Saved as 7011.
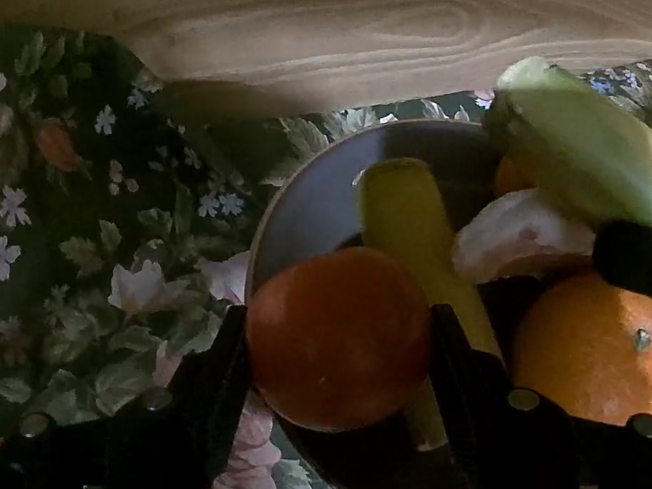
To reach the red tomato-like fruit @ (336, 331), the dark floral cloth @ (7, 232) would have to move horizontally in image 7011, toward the right.
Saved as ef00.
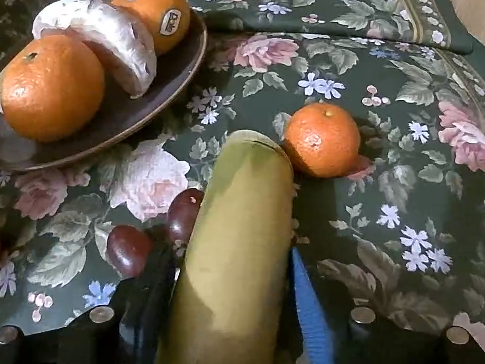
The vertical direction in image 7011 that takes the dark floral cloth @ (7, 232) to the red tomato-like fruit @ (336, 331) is down.
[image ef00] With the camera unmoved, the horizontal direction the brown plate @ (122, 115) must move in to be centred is right.
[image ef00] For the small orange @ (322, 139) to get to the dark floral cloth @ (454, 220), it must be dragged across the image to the right.
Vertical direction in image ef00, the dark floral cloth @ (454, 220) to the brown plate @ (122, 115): up.
